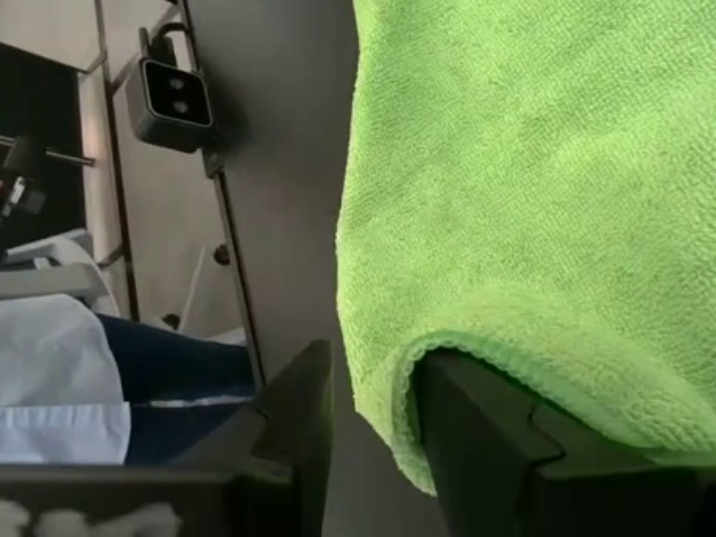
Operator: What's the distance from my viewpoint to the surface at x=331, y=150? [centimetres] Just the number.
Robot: 26.2
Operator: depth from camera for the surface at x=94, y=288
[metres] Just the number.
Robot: 1.126
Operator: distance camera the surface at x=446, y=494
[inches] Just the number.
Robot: 3.4
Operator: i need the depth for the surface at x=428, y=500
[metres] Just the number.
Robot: 0.219
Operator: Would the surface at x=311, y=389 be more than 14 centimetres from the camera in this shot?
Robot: Nope.
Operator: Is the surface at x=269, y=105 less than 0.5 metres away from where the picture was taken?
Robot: Yep.
